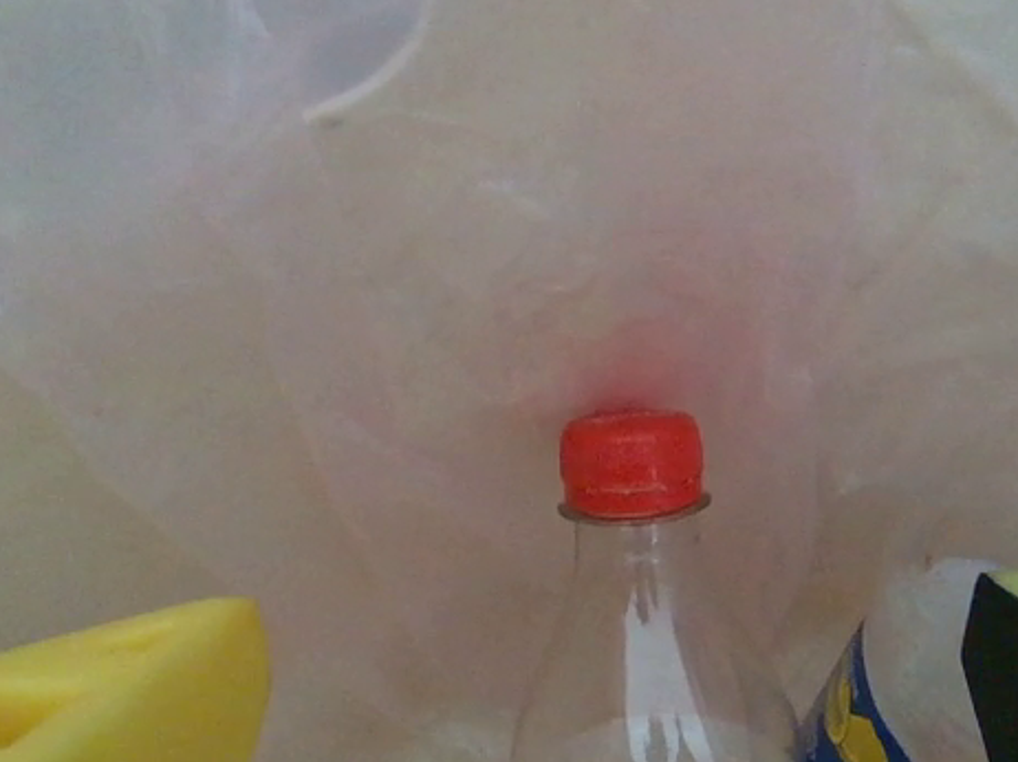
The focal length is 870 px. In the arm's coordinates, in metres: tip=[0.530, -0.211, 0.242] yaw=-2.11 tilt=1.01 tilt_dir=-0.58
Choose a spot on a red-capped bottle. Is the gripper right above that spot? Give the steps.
Red-capped bottle: at (653, 719)
Spot straight below the gripper: (595, 717)
Offset right in the picture ≈ 0.012 m
Offset up in the picture ≈ 0.000 m
Picture right, in the arm's axes = (cos(yaw), sin(yaw)) = (cos(-2.11), sin(-2.11)) = (-0.513, -0.858)
Picture up, in the arm's axes = (-sin(yaw), cos(yaw)) = (0.858, -0.513)
Move = offset right × picture right + offset up × picture up = 0.012 × (-0.513, -0.858) + 0.000 × (0.858, -0.513) = (-0.006, -0.010) m
Goal = tip + move = (0.530, -0.211) + (-0.006, -0.010) = (0.524, -0.221) m
Length of the move = √((-0.006)² + (-0.010)²) = 0.012 m
Lined up (within 0.02 m)? 0.012 < 0.02, so yes
